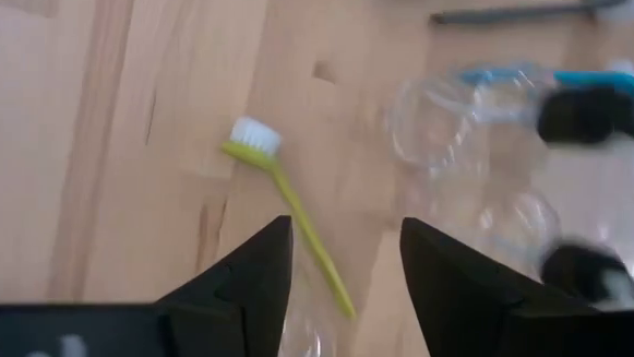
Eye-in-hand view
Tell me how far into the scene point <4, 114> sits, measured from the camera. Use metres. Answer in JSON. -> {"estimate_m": 0.253}
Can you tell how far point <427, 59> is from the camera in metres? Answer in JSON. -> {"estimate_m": 0.310}
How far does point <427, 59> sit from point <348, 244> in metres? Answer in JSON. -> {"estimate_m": 0.178}
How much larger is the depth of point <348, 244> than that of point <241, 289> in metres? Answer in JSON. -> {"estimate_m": 0.259}
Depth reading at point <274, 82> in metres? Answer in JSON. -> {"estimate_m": 0.286}
